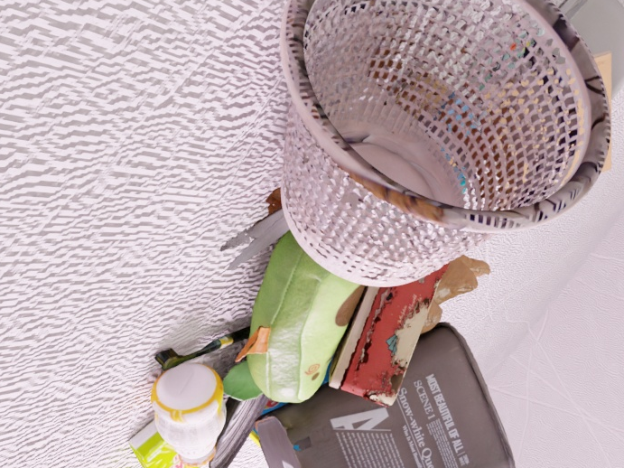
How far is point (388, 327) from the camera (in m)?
0.774
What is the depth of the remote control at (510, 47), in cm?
89.2
